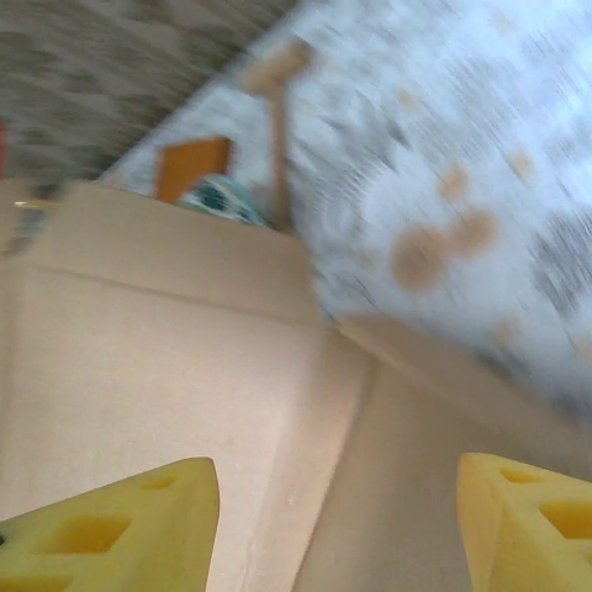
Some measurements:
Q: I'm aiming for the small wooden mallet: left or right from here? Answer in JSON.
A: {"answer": "left"}
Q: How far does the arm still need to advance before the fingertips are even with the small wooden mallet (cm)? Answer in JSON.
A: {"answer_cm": 41.1}
